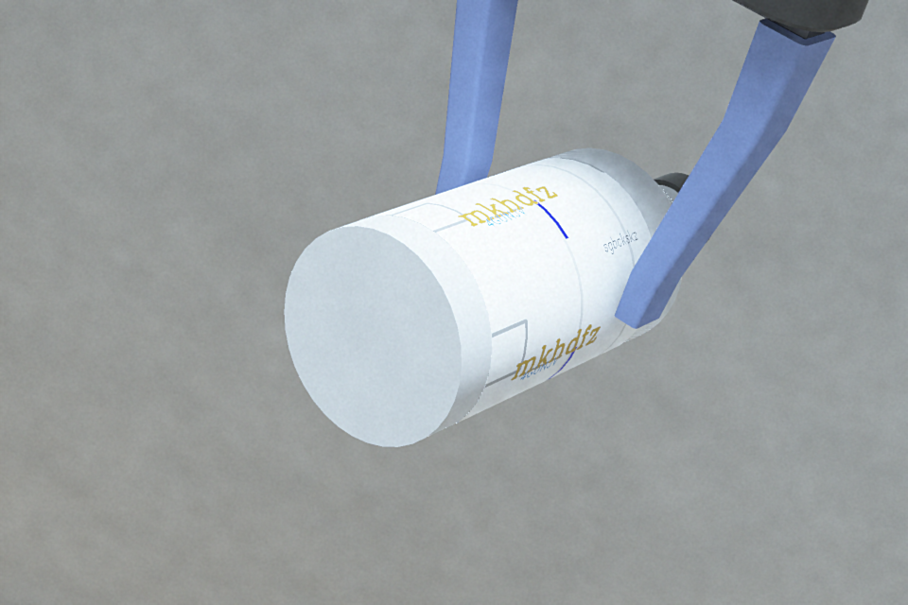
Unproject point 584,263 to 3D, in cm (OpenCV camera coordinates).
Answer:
(4.1, -1.2, 64.8)

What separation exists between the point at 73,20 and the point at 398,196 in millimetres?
197

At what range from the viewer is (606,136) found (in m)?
0.992

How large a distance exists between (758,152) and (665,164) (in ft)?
1.215

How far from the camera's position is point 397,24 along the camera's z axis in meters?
0.992

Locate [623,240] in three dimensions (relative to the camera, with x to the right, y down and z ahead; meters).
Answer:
(0.055, -0.020, 0.665)

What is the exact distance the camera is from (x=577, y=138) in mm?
1002

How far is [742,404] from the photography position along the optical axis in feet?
3.639

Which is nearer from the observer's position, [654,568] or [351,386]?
[351,386]

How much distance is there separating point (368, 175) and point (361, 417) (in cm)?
47.5

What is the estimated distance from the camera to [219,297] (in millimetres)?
1241

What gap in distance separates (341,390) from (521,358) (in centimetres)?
5.6

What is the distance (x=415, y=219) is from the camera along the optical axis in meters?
0.617

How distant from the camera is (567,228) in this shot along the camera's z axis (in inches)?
25.50

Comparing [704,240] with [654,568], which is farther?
[654,568]

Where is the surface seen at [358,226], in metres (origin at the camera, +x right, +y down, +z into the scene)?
(-0.028, -0.023, 0.610)

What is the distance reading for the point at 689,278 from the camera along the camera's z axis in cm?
104.8

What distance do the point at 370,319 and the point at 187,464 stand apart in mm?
825

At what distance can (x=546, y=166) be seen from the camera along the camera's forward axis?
0.678 meters

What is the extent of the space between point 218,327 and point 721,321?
0.349 meters
